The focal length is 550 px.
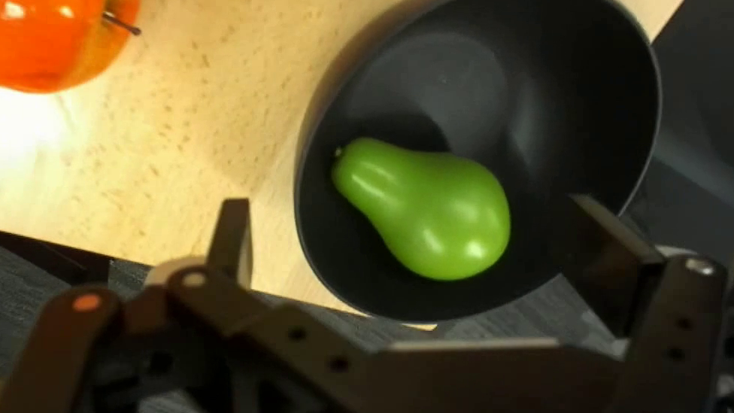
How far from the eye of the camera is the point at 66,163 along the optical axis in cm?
25.1

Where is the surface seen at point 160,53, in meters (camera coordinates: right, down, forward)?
(-0.091, -0.068, 0.237)

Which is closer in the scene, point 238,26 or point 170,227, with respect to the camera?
point 238,26

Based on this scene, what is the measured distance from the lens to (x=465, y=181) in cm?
26.3

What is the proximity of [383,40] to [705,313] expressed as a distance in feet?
0.456

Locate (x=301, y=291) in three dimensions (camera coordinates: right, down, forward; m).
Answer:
(-0.041, 0.053, 0.340)

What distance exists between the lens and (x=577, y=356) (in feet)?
0.307

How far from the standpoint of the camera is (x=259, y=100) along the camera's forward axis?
10.36 inches

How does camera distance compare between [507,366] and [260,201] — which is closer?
[507,366]

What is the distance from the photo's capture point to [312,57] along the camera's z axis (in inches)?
10.22

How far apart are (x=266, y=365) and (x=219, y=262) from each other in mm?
38

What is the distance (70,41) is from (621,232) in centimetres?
15.8

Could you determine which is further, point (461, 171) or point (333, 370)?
point (461, 171)

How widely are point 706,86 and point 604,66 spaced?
1154 mm

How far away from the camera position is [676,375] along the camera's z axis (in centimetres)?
8.0

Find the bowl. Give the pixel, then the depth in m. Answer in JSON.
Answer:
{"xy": [557, 56], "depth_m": 0.275}

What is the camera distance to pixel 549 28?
25.9cm

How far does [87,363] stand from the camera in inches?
3.33

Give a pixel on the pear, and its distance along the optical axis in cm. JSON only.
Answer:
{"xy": [433, 217], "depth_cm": 26.4}
